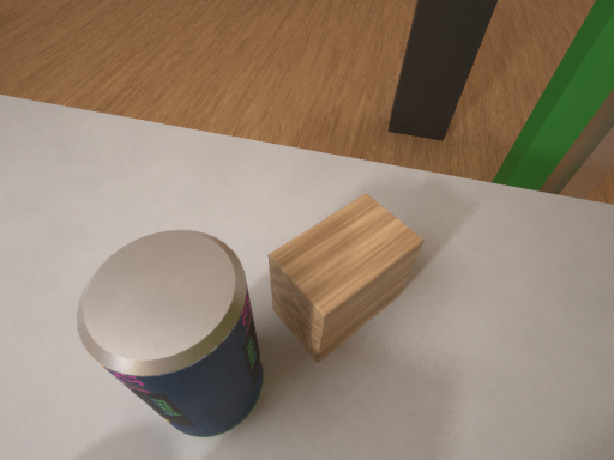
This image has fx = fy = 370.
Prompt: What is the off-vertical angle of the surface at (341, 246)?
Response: 90°

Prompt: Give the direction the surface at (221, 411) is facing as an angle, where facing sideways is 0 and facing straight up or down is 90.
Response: 0°

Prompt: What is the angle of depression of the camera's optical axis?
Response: 51°

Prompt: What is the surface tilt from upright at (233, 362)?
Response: 0°

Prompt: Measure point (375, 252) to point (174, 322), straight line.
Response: 4.9 inches

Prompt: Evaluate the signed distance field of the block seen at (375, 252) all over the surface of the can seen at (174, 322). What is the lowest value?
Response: 1.1 inches

